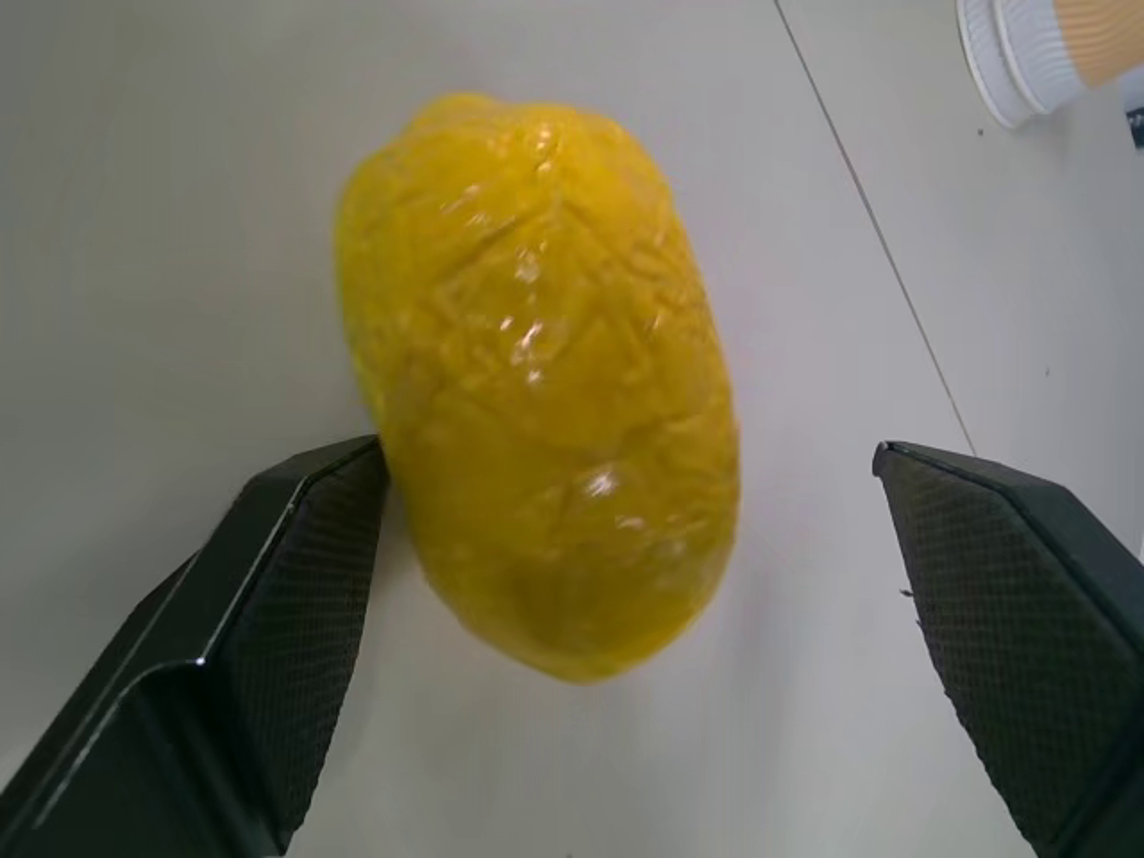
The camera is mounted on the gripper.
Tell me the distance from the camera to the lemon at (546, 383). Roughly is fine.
3 inches.

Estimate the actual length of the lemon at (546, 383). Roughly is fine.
3 inches.

